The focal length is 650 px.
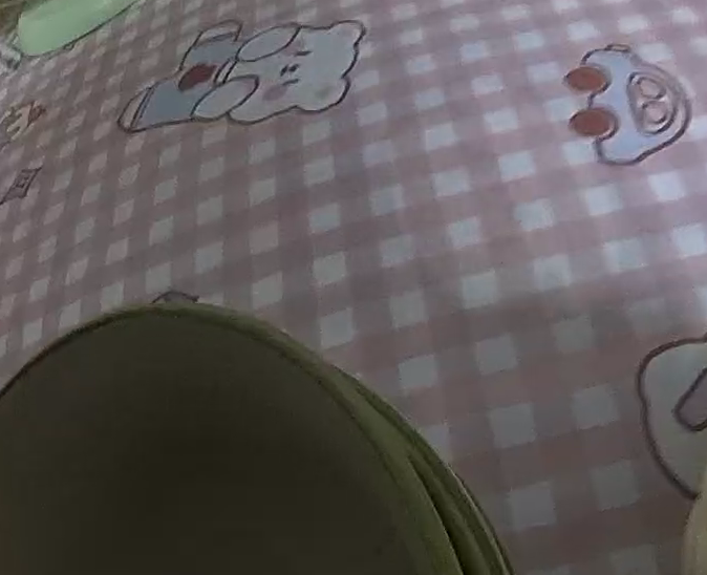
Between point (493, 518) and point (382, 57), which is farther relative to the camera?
point (382, 57)

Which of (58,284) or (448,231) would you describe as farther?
(58,284)

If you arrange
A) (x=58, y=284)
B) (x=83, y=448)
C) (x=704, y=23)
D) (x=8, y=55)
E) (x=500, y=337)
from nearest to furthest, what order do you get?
1. (x=83, y=448)
2. (x=500, y=337)
3. (x=704, y=23)
4. (x=58, y=284)
5. (x=8, y=55)

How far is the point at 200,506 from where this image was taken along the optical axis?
0.125 meters

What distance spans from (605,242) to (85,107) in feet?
1.003

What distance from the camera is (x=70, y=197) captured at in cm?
31.4

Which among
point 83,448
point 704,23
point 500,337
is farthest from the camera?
point 704,23

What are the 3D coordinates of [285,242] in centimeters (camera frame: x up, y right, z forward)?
(1.7, -2.5, 24.3)

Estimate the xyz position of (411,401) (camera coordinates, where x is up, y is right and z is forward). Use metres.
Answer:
(-0.034, 0.018, 0.193)

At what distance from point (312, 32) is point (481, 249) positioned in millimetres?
170

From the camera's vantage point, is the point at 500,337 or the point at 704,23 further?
the point at 704,23

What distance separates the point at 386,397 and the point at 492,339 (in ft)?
0.122

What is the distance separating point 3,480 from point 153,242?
6.45 inches

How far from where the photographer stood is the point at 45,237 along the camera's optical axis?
1.002 ft

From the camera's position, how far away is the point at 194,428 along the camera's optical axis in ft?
0.385

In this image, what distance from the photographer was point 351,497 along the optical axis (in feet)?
0.356

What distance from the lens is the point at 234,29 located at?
1.128 ft

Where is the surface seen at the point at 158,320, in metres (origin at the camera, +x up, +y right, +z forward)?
(-0.004, -0.032, 0.104)

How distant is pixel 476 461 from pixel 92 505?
10.6cm

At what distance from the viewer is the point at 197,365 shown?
0.352ft

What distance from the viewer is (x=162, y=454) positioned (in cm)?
12.2

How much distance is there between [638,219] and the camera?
20.2 cm

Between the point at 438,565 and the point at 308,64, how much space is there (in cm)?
27.5
